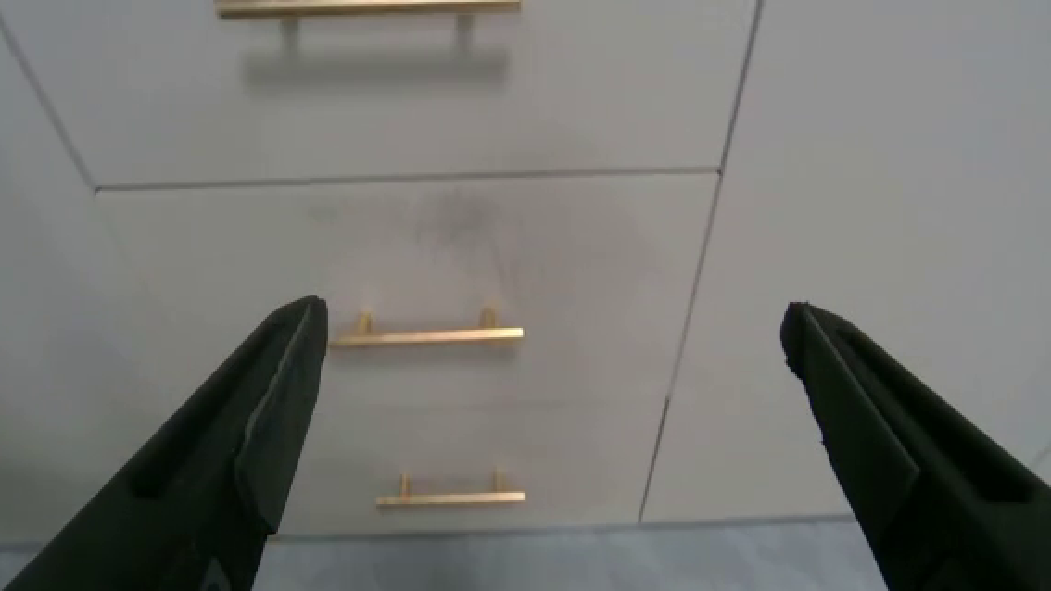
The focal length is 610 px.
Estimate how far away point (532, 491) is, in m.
0.711
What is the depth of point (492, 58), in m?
0.352
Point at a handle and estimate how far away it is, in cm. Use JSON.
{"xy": [499, 497], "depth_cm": 66.7}
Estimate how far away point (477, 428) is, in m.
0.609
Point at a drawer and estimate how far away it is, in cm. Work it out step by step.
Pixel: (584, 84)
Opposite edges: (45, 92), (734, 92)
Size in the image = 734 - 45 = 689 px
Real size: about 41.1 cm
Distance = focal length * real size / size in the image = 610 * 41.1 / 689 = 36.4 cm
